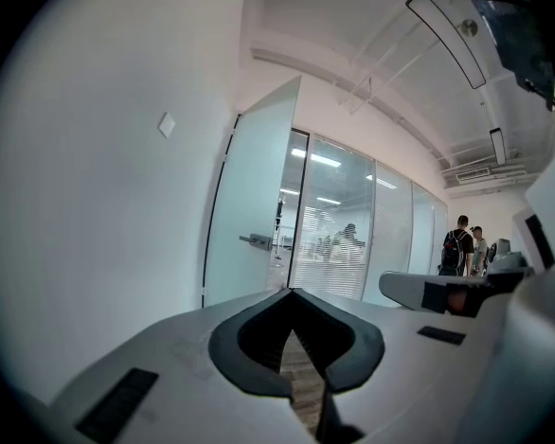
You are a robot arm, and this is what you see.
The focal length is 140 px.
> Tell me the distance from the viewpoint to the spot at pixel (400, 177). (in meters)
1.895 meters.
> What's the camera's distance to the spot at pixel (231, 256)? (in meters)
1.028 meters.
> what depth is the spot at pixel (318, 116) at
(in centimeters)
156.3 centimeters.
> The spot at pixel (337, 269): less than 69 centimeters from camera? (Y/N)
N.
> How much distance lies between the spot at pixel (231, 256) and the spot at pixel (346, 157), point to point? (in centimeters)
178.5 centimeters.
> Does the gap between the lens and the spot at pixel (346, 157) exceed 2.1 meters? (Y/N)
N.
